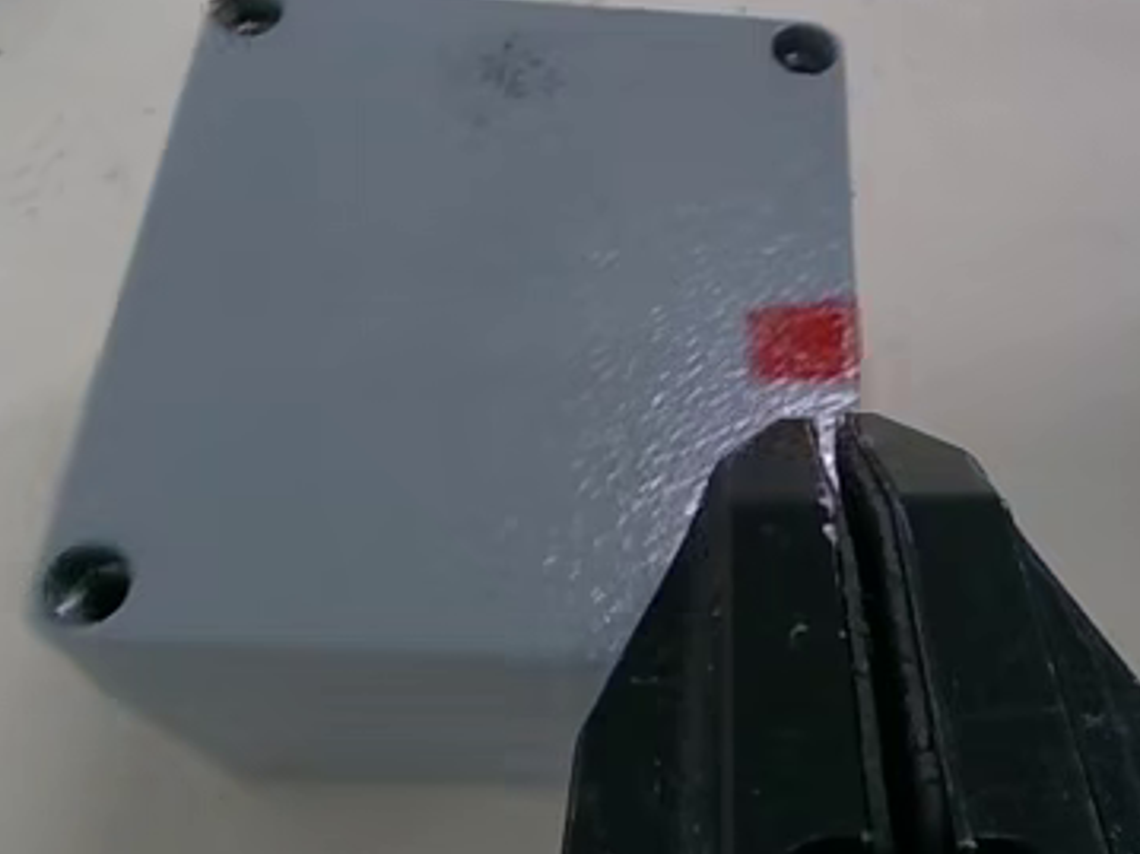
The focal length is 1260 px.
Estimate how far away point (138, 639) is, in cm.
10.1
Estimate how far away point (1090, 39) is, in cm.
22.3
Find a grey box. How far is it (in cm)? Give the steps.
Position in the image: (487, 261)
Edge pixels: (100, 366), (791, 415)
Size in pixels = sqrt((791 - 100)^2 + (415 - 366)^2) = 693 px
Actual size: about 6.2 cm
Distance = focal length * actual size / size in pixels = 1260 * 6.2 / 693 = 11.3 cm
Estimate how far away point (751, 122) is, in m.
0.132
